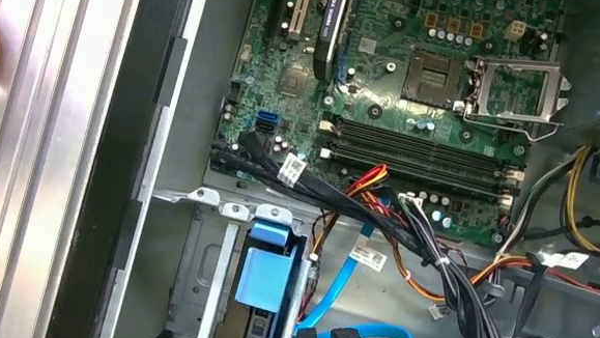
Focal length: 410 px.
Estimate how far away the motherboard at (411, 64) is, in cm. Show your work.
Actual span ~ 24.9 cm
Edges: (250, 18), (560, 108)
Apparent span = sqrt((560 - 250)**2 + (108 - 18)**2) = 323 px
Distance from the camera = focal length * actual span / apparent span = 410 * 24.9 / 323 = 31.6 cm
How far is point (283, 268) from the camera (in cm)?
19.2
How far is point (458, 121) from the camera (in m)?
0.328
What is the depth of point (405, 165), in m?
0.320
